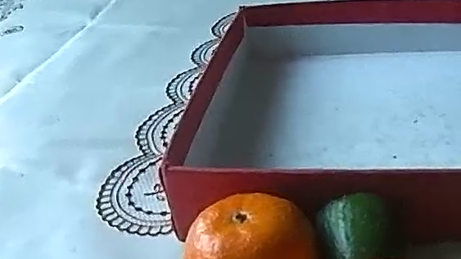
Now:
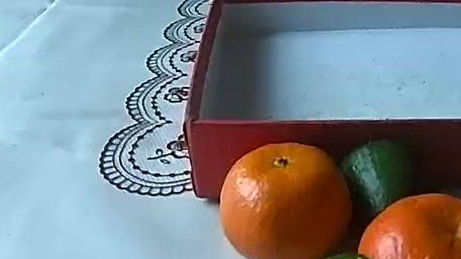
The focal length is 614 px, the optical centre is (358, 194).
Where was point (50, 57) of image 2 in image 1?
[76, 80]
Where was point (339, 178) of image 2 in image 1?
[304, 235]
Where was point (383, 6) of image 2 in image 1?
[413, 27]
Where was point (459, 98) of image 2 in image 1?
out of view
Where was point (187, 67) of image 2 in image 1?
hidden
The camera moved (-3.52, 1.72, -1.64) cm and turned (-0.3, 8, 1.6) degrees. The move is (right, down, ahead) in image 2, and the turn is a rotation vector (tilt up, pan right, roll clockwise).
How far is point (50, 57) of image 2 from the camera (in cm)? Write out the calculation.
Same point in image 1: (76, 80)
Lens distortion: too large to triangulate
Depth ≈ 34.1 cm
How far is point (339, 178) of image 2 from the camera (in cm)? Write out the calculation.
Same point in image 1: (304, 235)
Lens distortion: small
With the camera's turn undone = (304, 235) rotated by (0.3, -8, -1.6) degrees = (217, 235)
Parallax in x = 217 - 339 = -122 px
Pixels from centre = 217 - 358 = -141 px
Depth = (focal length × move right - pixels from centre × move ahead) / parallax = (614 × (-3.52) - (-141) × (-1.64)) / (-122) = (-2161.28 - 231.24) / (-122) = -2392.52 / (-122) = 19.6 cm
